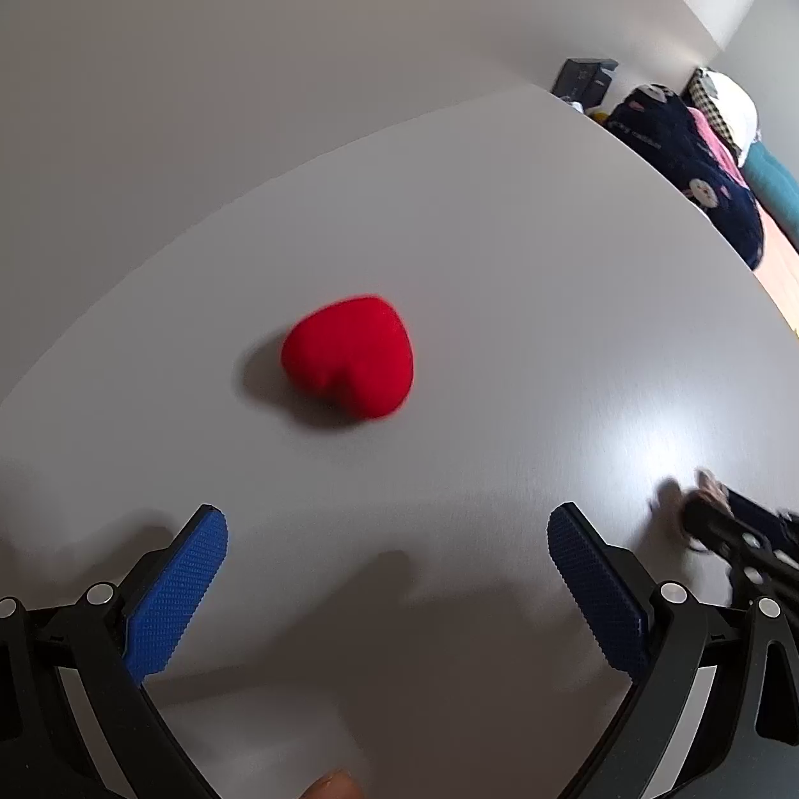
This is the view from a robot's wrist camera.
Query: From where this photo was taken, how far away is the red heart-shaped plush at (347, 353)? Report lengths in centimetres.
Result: approximately 14.0 centimetres
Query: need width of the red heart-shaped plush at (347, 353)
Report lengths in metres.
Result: approximately 0.045 metres
